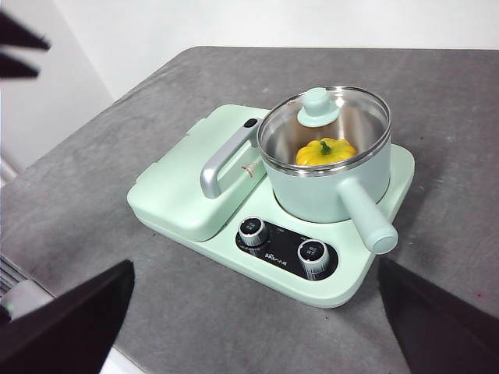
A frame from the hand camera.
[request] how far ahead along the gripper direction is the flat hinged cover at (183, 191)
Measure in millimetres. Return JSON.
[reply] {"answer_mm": 347}
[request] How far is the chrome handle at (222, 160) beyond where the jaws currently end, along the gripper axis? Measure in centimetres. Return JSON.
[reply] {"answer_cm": 33.9}
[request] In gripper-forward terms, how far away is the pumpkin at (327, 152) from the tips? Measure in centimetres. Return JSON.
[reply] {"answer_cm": 30.4}
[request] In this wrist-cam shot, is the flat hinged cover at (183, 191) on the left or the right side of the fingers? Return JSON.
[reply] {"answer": "left"}
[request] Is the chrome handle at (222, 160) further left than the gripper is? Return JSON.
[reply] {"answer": true}
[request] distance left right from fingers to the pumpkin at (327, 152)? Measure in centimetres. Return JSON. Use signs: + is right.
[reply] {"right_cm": 8.6}
